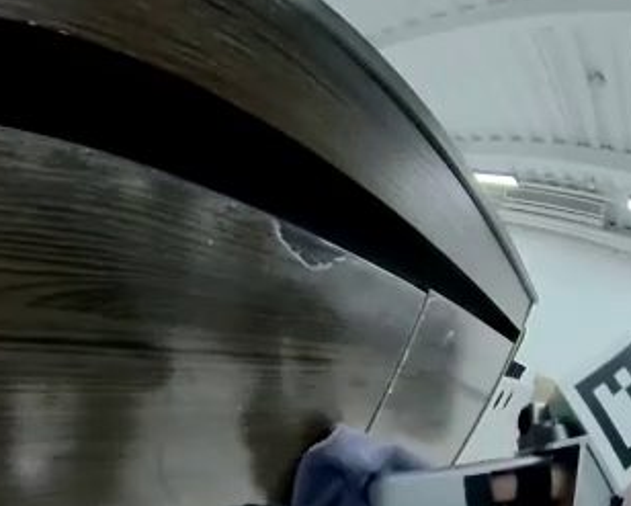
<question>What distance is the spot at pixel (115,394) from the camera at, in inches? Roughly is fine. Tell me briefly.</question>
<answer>The spot at pixel (115,394) appears at a camera distance of 3 inches.</answer>
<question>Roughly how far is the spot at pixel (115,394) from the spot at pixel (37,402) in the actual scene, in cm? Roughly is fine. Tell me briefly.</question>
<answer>Between the spot at pixel (115,394) and the spot at pixel (37,402), the distance is 3 centimetres.</answer>
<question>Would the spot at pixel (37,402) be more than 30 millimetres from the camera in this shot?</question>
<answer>yep</answer>
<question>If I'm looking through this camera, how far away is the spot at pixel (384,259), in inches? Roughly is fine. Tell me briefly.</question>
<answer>The estimated depth of the spot at pixel (384,259) from the camera is 8 inches.</answer>
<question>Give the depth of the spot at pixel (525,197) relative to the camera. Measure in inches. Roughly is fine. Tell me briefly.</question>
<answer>Along the camera's viewing axis, the spot at pixel (525,197) is 159 inches out.</answer>
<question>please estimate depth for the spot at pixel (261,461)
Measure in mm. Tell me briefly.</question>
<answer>Along the camera's viewing axis, the spot at pixel (261,461) is 145 millimetres out.</answer>
